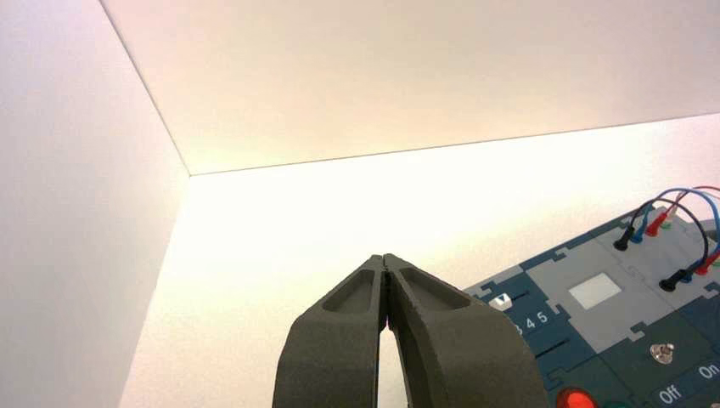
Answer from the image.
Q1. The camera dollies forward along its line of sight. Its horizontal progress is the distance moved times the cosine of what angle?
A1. roughly 47°

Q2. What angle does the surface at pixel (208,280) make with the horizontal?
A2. roughly 0°

